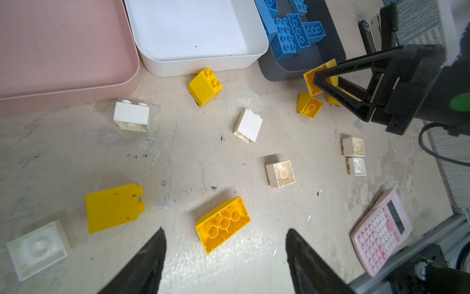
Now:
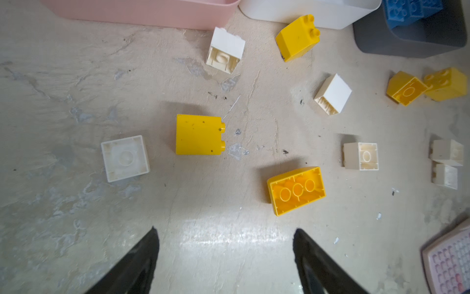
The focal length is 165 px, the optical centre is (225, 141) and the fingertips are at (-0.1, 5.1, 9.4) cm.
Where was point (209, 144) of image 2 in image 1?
[124, 213]
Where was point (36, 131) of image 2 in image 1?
out of view
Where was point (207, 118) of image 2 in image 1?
[119, 189]
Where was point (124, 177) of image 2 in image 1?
[40, 269]
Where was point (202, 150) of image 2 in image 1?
[117, 221]
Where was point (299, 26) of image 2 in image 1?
[202, 79]
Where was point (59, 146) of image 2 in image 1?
out of view
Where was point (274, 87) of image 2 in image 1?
[193, 133]
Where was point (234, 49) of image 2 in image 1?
[139, 117]
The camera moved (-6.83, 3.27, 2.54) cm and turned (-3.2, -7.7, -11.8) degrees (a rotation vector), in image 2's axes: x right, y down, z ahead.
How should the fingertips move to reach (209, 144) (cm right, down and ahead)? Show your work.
In image 1: (124, 213)
Lens distortion: small
Without the rotation = (124, 213) rotated by (3.2, 7.7, 11.8) degrees = (143, 180)
Parallax in x = 143 − 209 = -66 px
Pixels from centre = 143 − 225 = -82 px
Depth = (focal length × move right − pixels from centre × move ahead) ÷ parallax = (165 × (-6.83) − (-82) × 2.54) ÷ (-66) = (-1126.95 − (-208.28)) ÷ (-66) = -918.67 ÷ (-66) = 13.9 cm
Right of the camera = (x − centre x) × depth ÷ focal length = (209 − 225) × 13.9 ÷ 165 = -1.3 cm
Down from the camera = (y − centre y) × depth ÷ focal length = (144 − 141) × 13.9 ÷ 165 = 0.3 cm
Offset = (right, down, depth) − fingertips = (-1.3, 0.3, 13.9) − (-0.1, 5.1, 9.4) = (-1.2, -4.8, 4.5) cm
If I closed now, would that point be between the fingertips? no
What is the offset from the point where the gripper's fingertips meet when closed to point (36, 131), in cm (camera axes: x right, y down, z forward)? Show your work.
In image 1: out of view, so can't triangulate
Estimated depth ≈ 13.6 cm
Right of the camera = (x − centre x) × depth ÷ focal length = (36 − 225) × 13.6 ÷ 165 = -15.6 cm
Down from the camera = (y − centre y) × depth ÷ focal length = (131 − 141) × 13.6 ÷ 165 = -0.8 cm
Offset = (right, down, depth) − fingertips = (-15.6, -0.8, 13.6) − (-0.1, 5.1, 9.4) = (-15.5, -5.9, 4.2) cm
If I closed now, would that point be between the fingertips? no
